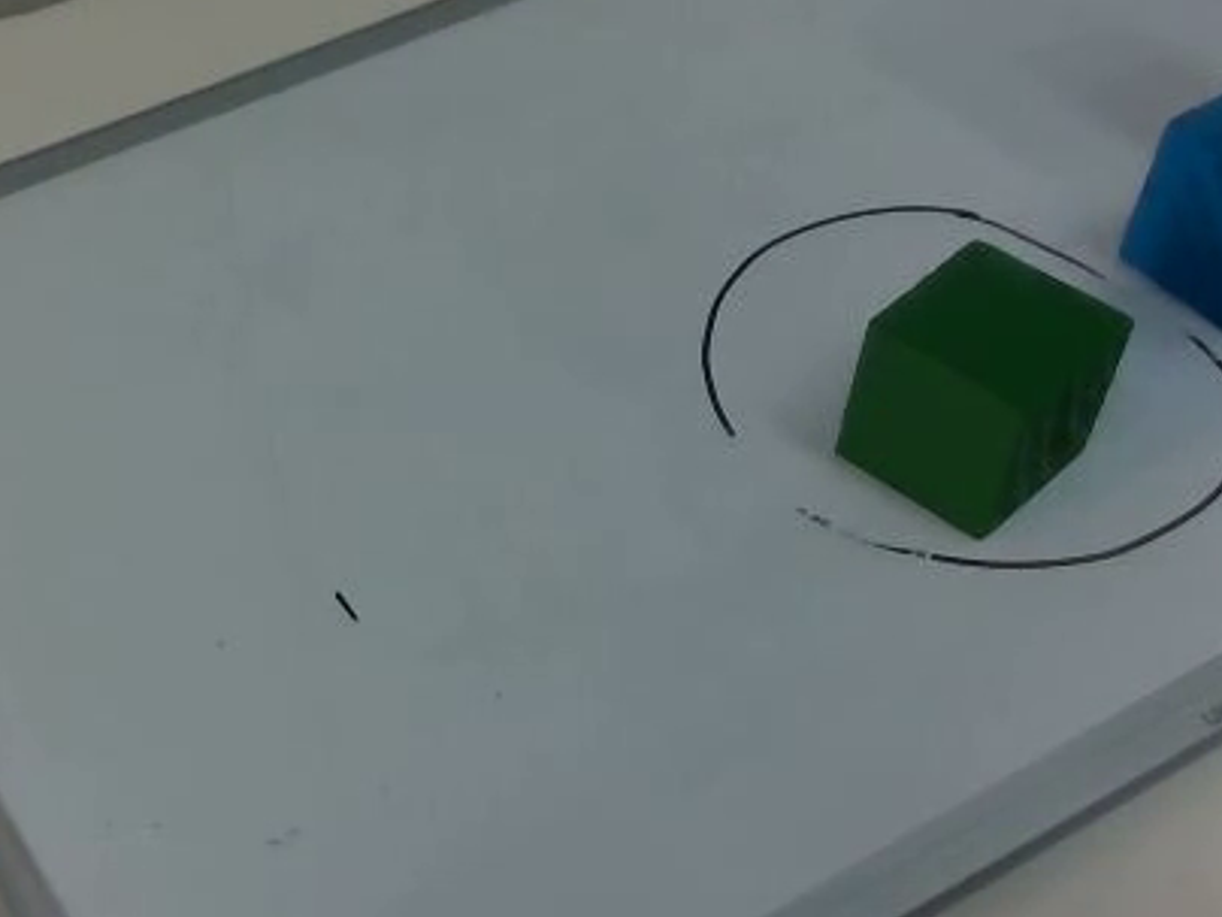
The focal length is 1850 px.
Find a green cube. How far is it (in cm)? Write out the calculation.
Position in the image: (981, 385)
Edges: (911, 499), (1040, 273)
Apparent size = sqrt((1040 - 911)**2 + (499 - 273)**2) = 260 px
True size ~ 6.8 cm
Depth = focal length * true size / apparent size = 1850 * 6.8 / 260 = 48.4 cm
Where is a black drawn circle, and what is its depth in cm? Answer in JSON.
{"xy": [715, 355], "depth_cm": 56.4}
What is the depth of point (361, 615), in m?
0.50
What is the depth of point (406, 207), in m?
0.62
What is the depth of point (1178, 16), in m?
0.67
